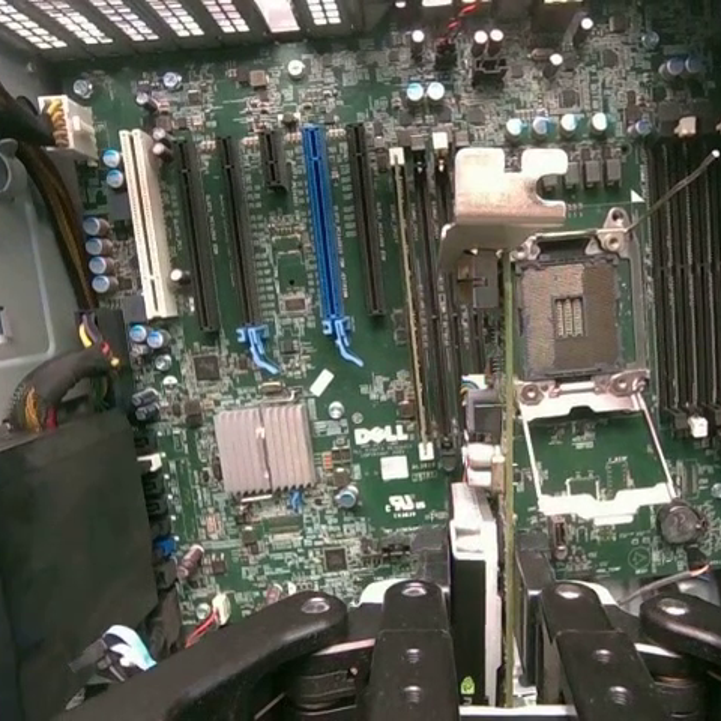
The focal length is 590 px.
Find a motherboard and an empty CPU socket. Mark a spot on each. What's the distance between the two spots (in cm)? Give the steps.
Motherboard: at (373, 377), depth ≈ 29.6 cm
Empty CPU socket: at (567, 308), depth ≈ 29.4 cm
Offset in the image plane ≈ 10.2 cm
Depth offset = 29.6 - 29.4 = 0.2 cm
Total distance = √(offset in the image plane² + depth offset²) = √(10.2² + 0.2²) = 10.2 cm
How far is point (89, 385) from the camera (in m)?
0.256
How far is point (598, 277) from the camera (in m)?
0.293
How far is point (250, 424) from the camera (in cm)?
28.9
